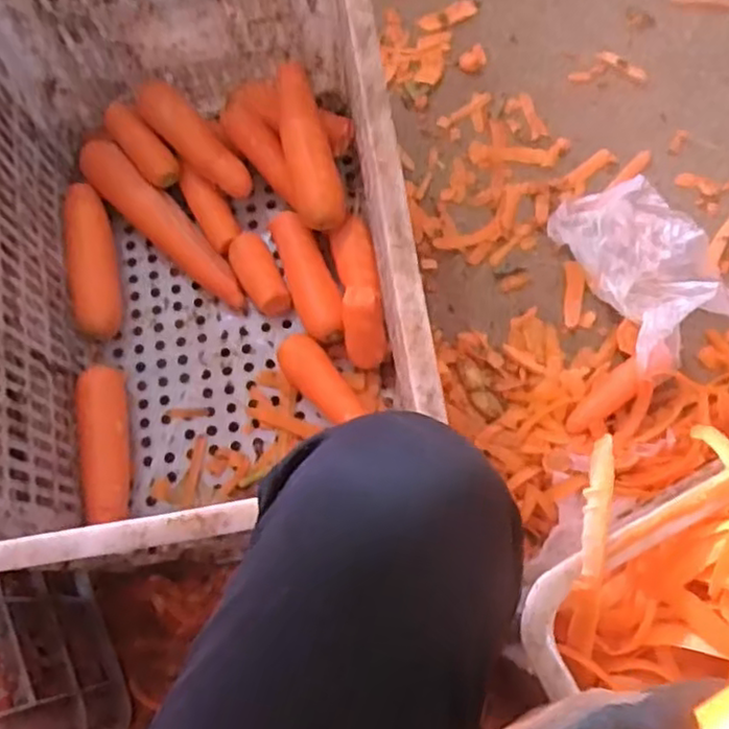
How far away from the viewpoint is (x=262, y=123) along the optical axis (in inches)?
29.36

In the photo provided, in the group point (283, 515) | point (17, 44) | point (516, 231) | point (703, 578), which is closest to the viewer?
point (283, 515)

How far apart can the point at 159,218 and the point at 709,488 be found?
0.571 meters

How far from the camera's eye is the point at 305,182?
0.720 metres

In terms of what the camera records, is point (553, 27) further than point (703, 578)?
Yes

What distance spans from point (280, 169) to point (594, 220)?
0.327 m

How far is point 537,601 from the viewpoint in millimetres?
419

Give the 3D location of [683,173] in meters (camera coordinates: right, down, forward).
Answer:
(0.353, -0.208, 0.807)

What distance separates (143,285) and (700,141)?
627mm

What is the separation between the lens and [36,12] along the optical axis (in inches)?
26.53

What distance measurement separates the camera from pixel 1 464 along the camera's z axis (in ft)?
1.859

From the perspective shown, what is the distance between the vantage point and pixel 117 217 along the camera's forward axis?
78.0 centimetres

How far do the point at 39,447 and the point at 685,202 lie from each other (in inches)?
27.36

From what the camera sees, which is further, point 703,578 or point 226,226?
point 226,226

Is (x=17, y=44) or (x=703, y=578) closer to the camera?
(x=703, y=578)

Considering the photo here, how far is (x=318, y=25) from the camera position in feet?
2.442

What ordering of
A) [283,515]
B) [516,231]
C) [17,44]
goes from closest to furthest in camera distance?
[283,515]
[17,44]
[516,231]

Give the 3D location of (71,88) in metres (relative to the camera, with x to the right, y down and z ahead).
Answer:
(-0.295, -0.277, 0.764)

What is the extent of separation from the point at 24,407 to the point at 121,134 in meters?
0.309

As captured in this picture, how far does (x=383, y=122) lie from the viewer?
0.521 meters

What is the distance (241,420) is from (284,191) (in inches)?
9.16

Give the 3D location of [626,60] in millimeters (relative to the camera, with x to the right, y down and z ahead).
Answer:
(300, -346, 848)

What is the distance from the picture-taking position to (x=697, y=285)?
2.357 feet
